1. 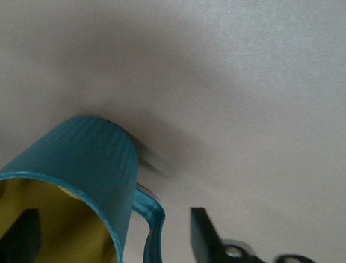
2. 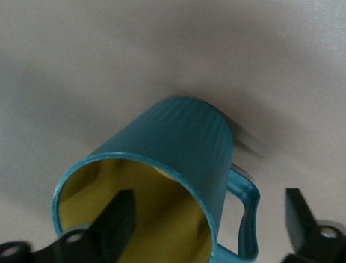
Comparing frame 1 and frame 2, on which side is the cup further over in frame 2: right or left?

right

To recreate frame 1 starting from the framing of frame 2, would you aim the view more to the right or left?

right

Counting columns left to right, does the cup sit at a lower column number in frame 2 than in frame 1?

no

